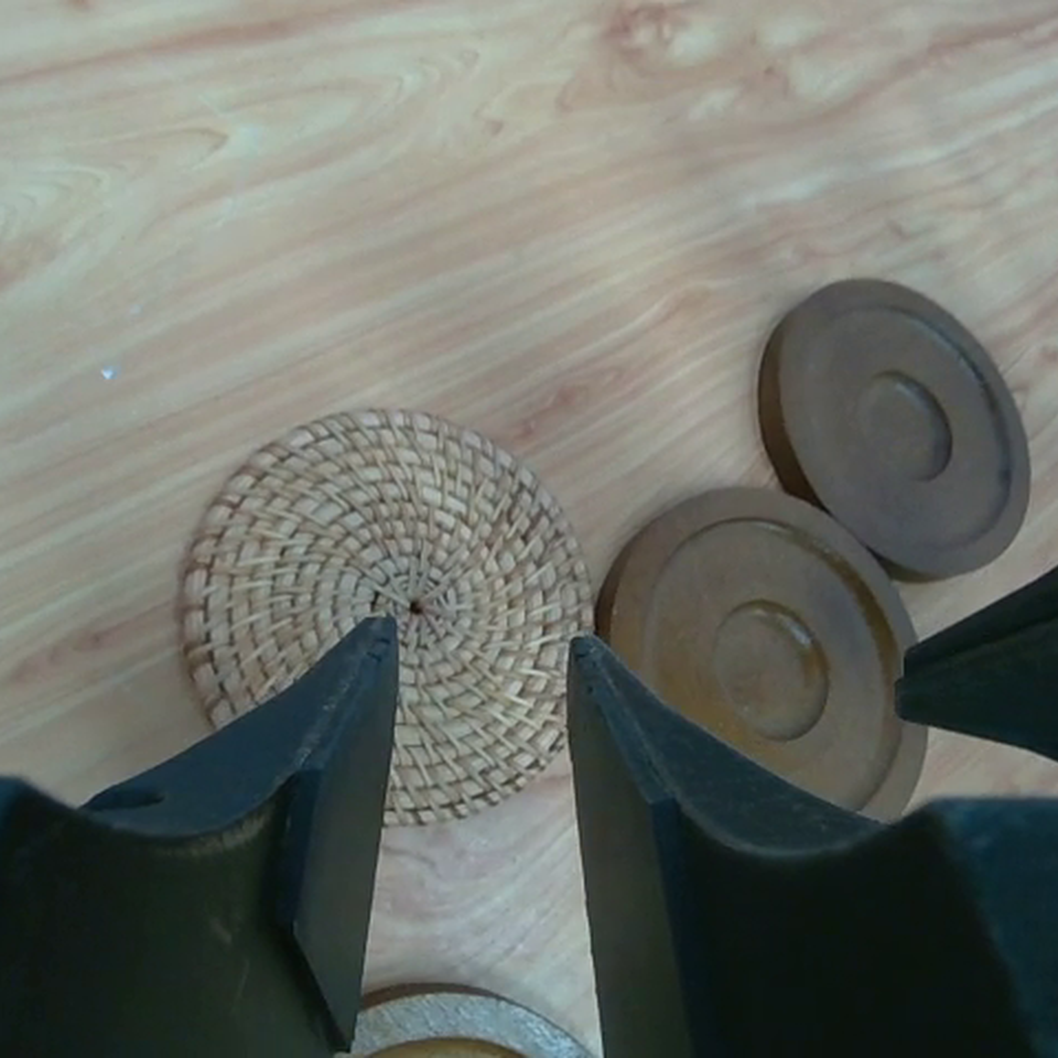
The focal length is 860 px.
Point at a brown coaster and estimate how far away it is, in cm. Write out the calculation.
Location: (889, 413)
Edge pixels: (774, 330), (1022, 519)
Apparent span = sqrt((1022 - 774)**2 + (519 - 330)**2) = 312 px
Actual span ~ 11.1 cm
Distance from the camera = focal length * actual span / apparent span = 860 * 11.1 / 312 = 30.6 cm
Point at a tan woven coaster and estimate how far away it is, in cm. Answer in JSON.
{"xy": [373, 512], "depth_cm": 22.4}
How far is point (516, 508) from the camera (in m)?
0.235
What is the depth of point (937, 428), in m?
0.300
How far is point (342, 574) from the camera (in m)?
0.215
